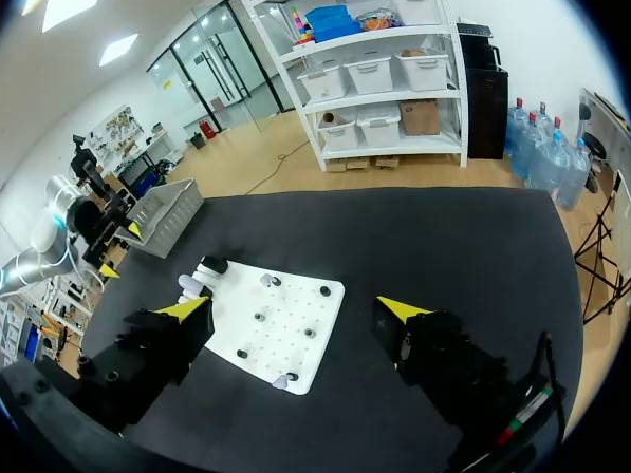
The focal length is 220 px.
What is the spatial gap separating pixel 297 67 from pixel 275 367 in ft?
6.496

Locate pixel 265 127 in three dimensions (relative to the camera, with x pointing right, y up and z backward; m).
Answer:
(-0.758, 1.699, -3.122)

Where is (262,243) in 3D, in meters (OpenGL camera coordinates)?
(-0.098, -0.013, -0.408)

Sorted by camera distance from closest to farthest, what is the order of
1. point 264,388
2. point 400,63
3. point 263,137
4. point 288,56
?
1. point 264,388
2. point 400,63
3. point 288,56
4. point 263,137

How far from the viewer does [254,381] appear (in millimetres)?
245

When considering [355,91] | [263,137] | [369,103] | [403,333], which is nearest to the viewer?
[403,333]

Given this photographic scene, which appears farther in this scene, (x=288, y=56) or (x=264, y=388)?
(x=288, y=56)

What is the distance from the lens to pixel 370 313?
10.42 inches

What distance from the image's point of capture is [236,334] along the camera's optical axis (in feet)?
0.963

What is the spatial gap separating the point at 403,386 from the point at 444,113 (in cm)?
197.0

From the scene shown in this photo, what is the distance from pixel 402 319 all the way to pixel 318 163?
200.4 cm

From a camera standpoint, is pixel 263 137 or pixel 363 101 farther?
pixel 263 137

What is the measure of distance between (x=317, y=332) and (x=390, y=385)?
0.115 metres

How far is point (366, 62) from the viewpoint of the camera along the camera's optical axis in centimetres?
101.0

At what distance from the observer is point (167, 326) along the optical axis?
0.203ft

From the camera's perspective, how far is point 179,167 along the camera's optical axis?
3.540m

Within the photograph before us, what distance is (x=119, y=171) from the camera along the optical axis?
2676mm

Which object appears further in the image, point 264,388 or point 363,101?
point 363,101

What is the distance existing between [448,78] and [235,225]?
1.578 meters

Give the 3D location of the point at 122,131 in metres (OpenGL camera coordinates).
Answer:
(-3.616, 1.932, -2.651)

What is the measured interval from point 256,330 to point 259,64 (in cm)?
372.2

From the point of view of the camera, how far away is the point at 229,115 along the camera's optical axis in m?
3.609

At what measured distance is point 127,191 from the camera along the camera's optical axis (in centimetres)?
256.2
